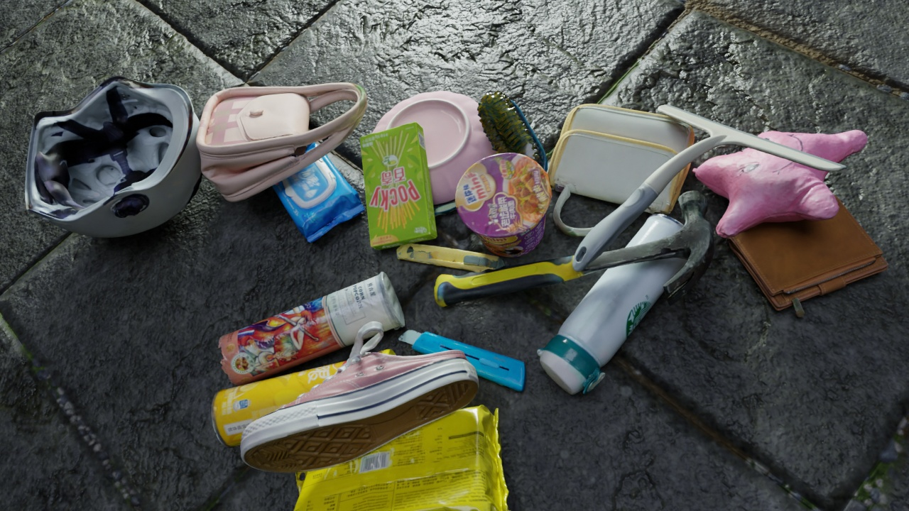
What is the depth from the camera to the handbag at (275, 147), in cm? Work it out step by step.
Opposite edges: (202, 173), (363, 88)
Real size parallel to the image plane ≈ 25.3 cm
Size in pixels = sqrt((363 - 202)^2 + (173 - 88)^2) = 182 px
Focal length ≈ 650 px
Depth = focal length * real size / size in pixels = 650 * 25.3 / 182 = 90.4 cm
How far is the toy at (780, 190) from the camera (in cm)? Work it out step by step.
Opposite edges: (693, 171), (867, 138)
Real size parallel to the image plane ≈ 20.5 cm
Size in pixels = sqrt((867 - 693)^2 + (171 - 138)^2) = 177 px
Depth = focal length * real size / size in pixels = 650 * 20.5 / 177 = 75.3 cm
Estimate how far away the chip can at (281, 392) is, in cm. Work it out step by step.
Opposite edges: (228, 446), (342, 362)
Real size parallel to the image plane ≈ 16.4 cm
Size in pixels = sqrt((342 - 228)^2 + (446 - 362)^2) = 142 px
Depth = focal length * real size / size in pixels = 650 * 16.4 / 142 = 75.1 cm
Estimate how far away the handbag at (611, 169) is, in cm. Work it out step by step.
Opposite edges: (547, 170), (689, 169)
Real size parallel to the image plane ≈ 17.8 cm
Size in pixels = sqrt((689 - 547)^2 + (170 - 169)^2) = 142 px
Depth = focal length * real size / size in pixels = 650 * 17.8 / 142 = 81.5 cm
